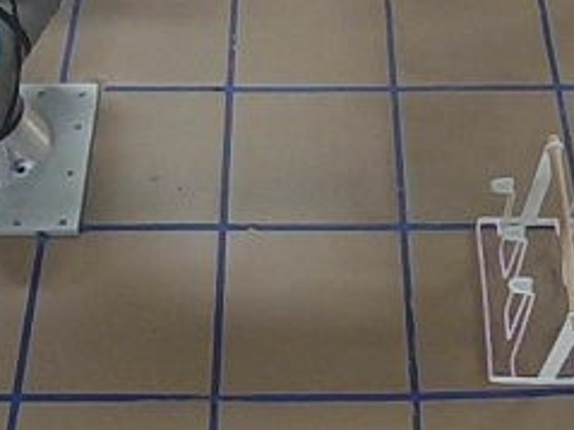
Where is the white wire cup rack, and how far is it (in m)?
(543, 306), 1.113 m
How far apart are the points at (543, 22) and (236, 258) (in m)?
0.61
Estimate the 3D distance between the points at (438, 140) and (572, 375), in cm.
38.6
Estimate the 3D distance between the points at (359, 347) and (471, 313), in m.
0.15
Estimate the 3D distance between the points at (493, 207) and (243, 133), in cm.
36.4
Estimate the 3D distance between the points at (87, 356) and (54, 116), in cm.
36.8
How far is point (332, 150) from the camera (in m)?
1.24
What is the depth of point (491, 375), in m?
1.07
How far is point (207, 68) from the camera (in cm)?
131.7
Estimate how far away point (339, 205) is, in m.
1.20
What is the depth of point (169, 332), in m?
1.11
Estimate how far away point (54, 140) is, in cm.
121.1
